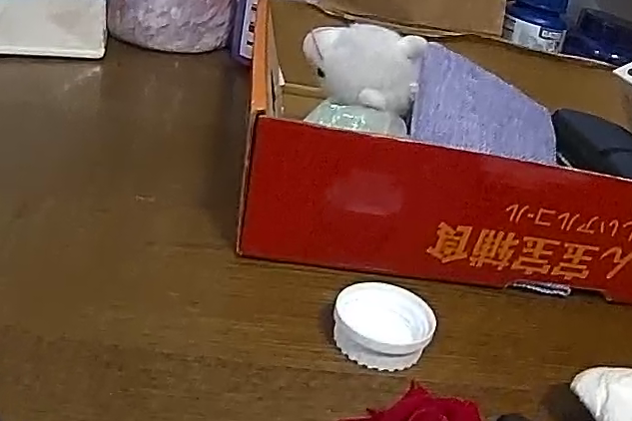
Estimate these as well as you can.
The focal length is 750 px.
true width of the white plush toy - 6.0 cm
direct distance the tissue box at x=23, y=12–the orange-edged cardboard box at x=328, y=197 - 31.4 cm
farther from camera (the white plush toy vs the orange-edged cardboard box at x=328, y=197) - The white plush toy
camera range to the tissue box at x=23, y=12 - 50.9 cm
